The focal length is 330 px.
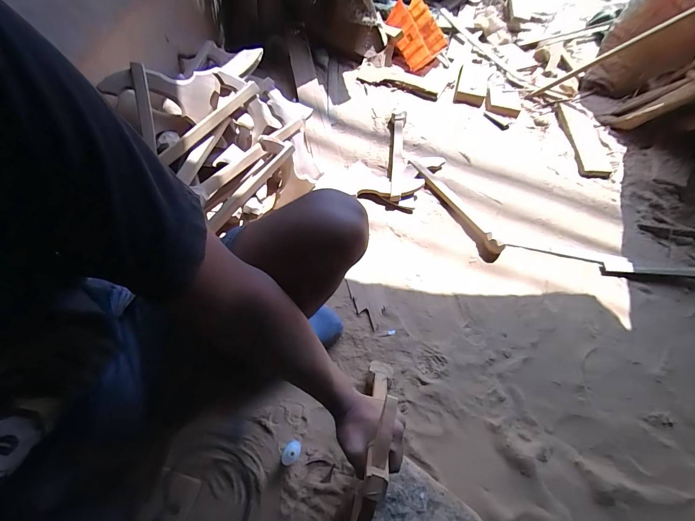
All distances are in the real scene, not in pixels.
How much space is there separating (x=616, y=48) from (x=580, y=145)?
31.8cm

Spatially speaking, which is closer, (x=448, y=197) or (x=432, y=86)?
(x=448, y=197)

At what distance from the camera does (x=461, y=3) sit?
1.43 m

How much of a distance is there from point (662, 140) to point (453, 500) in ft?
4.13

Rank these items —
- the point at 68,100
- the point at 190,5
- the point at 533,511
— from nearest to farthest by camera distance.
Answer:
the point at 68,100 → the point at 533,511 → the point at 190,5

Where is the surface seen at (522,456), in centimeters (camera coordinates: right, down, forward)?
(36.4, 40.7, 69.1)

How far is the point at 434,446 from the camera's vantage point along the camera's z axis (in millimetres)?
697

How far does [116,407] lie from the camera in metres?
0.37

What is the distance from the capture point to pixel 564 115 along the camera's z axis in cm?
112.8

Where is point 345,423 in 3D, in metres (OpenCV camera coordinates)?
(-0.003, 0.220, 0.449)

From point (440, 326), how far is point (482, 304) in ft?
0.43

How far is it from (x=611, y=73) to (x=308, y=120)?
3.427ft

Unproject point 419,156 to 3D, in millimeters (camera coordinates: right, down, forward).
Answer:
(224, -322, 1032)

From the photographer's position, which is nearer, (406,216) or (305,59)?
(406,216)

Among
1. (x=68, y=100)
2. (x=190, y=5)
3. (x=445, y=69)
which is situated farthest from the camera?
(x=445, y=69)

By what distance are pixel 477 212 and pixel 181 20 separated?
93.4 cm

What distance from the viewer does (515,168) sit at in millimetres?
1046

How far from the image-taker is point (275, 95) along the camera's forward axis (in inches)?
41.12

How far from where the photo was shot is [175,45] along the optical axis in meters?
0.87

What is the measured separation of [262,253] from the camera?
388 millimetres

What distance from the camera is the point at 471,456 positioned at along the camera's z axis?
27.21 inches

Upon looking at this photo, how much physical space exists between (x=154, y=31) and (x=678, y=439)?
5.023 feet
